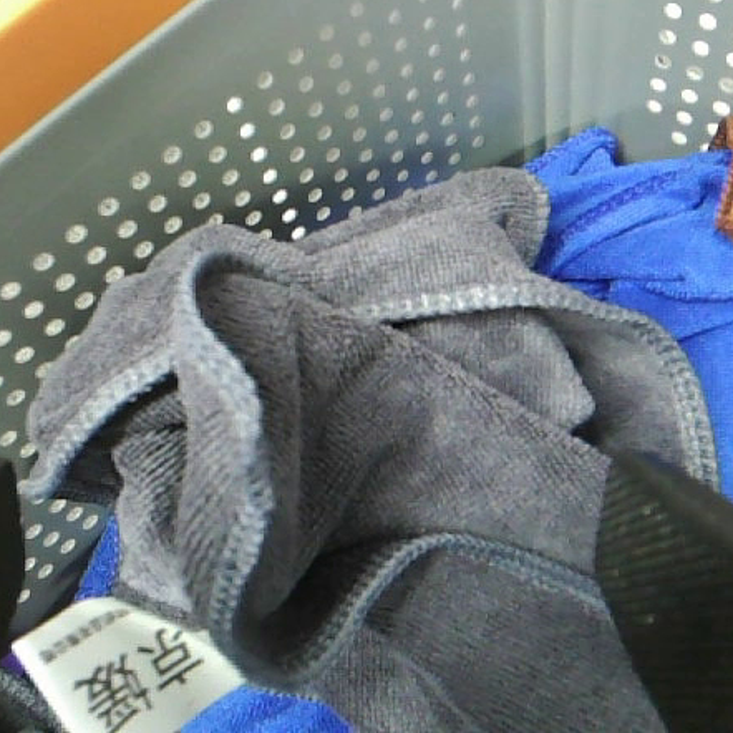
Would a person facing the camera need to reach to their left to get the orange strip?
No.
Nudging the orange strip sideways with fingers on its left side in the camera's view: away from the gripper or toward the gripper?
Toward the gripper.
